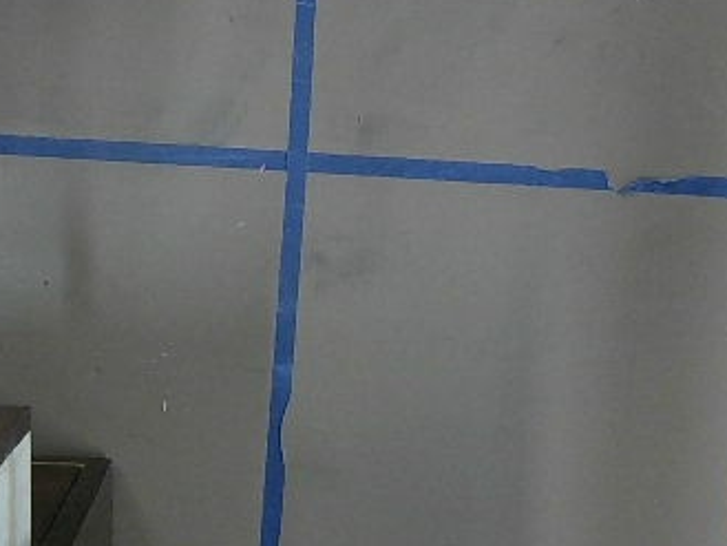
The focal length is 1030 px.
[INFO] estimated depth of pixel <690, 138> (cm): 52.6
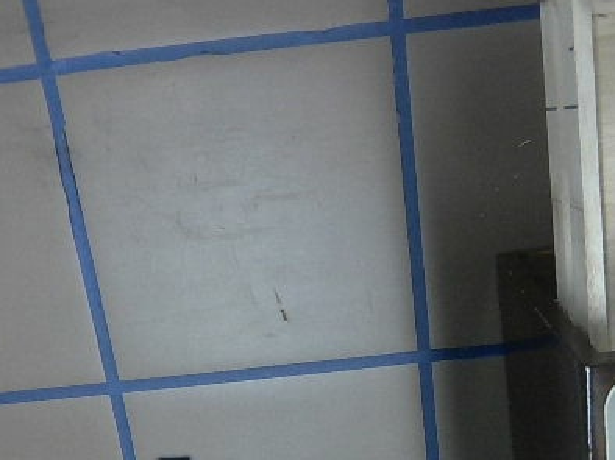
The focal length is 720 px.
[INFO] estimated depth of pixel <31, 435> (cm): 55.6
